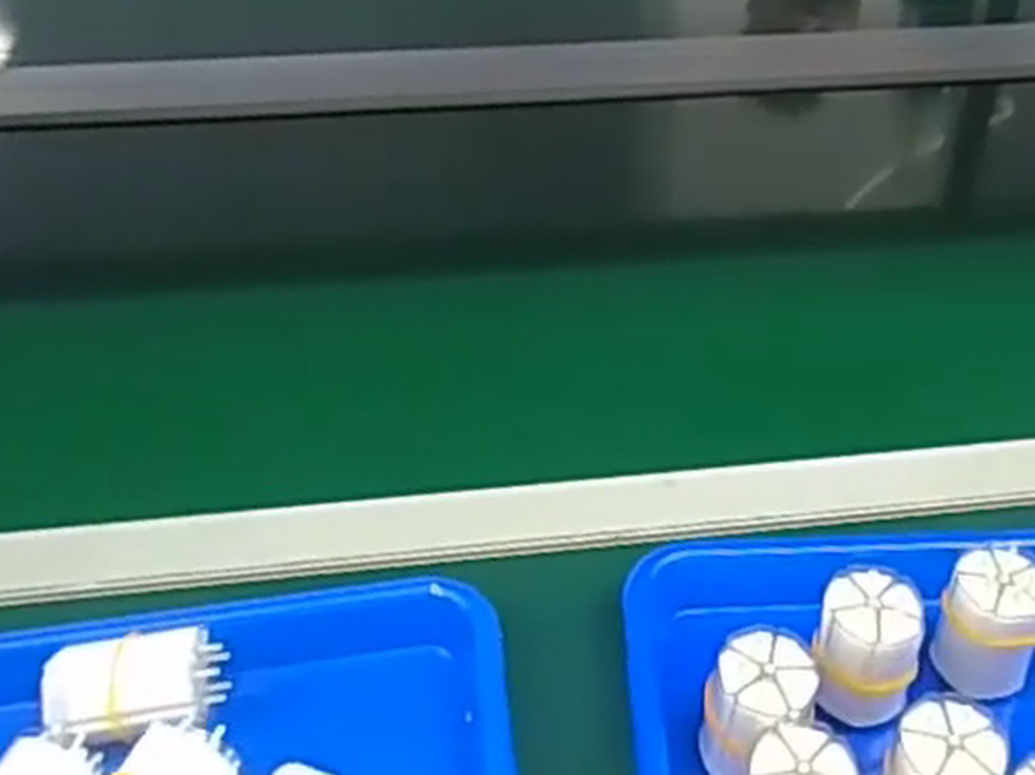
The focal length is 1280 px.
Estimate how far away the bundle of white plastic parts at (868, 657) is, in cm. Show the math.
Opposite edges: (868, 567), (868, 728)
Actual size ≈ 6.5 cm
Apparent size = 728 - 567 = 161 px
Depth = focal length × actual size / apparent size = 1280 × 6.5 / 161 = 51.7 cm
